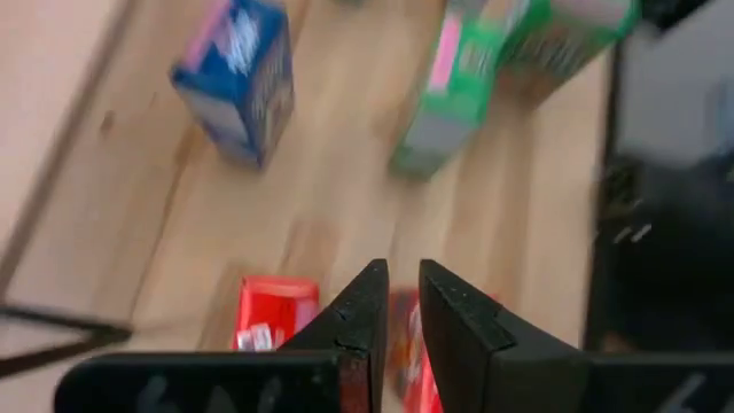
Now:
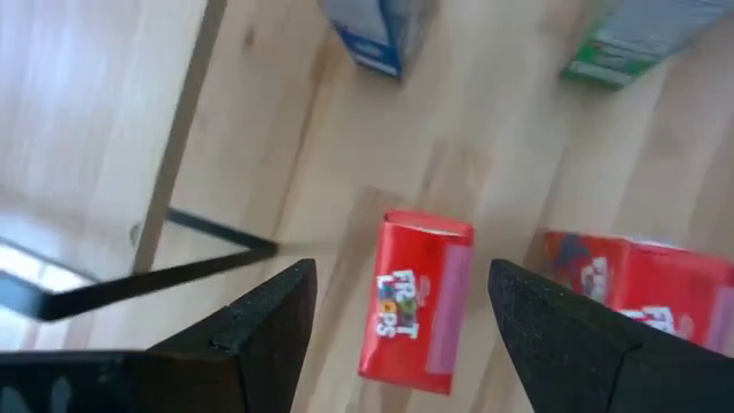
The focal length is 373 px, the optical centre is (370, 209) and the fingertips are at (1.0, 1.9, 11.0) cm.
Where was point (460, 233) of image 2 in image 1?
[308, 290]
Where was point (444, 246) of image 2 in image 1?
[296, 301]
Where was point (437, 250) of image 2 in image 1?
[290, 305]
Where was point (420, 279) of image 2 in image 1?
[275, 330]
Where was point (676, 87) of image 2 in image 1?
[464, 179]
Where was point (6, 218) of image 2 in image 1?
out of view
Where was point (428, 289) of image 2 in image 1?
[282, 338]
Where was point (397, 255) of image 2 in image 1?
[255, 312]
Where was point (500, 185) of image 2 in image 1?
[349, 252]
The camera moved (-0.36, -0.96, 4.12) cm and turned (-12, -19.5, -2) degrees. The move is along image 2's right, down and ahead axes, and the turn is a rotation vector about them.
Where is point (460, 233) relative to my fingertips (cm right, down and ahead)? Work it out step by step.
In image 1: (308, 290)
Lens distortion: small
With the camera's turn undone = (308, 290) rotated by (12, 19.5, 2) degrees = (435, 210)
Shift in x = 435 - 460 = -25 px
Pixels from centre = 435 - 370 = 65 px
Depth = (focal length · move right - pixels from centre · move ahead) / shift = (373 · (-0.36) - 65 · 4.12) / (-25) = (-134.28 - 267.8) / (-25) = -402.08 / (-25) = 16.1 cm
Right of the camera = (x - centre x) · depth / focal length = (460 - 370) · 16.1 / 373 = 3.9 cm
Down from the camera = (y - centre y) · depth / focal length = (233 - 209) · 16.1 / 373 = 1.0 cm
Offset = (right, down, depth) - fingertips = (3.9, 1.0, 16.1) - (1.0, 1.9, 11.0) = (2.9, -0.9, 5.1) cm
Between the fingers? no
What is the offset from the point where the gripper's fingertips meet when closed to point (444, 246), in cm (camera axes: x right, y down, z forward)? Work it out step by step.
In image 1: (296, 301)
Lens distortion: small
With the camera's turn undone = (296, 301) rotated by (12, 19.5, 2) degrees = (423, 220)
Shift in y = 220 - 246 = -26 px
Pixels from centre = 220 - 209 = 11 px
Depth = (focal length · move down - pixels from centre · move ahead) / shift = (373 · (-0.96) - 11 · 4.12) / (-26) = (-358.08 - 45.32) / (-26) = -403.4 / (-26) = 15.5 cm
Right of the camera = (x - centre x) · depth / focal length = (444 - 370) · 15.5 / 373 = 3.1 cm
Down from the camera = (y - centre y) · depth / focal length = (246 - 209) · 15.5 / 373 = 1.5 cm
Offset = (right, down, depth) - fingertips = (3.1, 1.5, 15.5) - (1.0, 1.9, 11.0) = (2.1, -0.4, 4.5) cm
Between the fingers? no
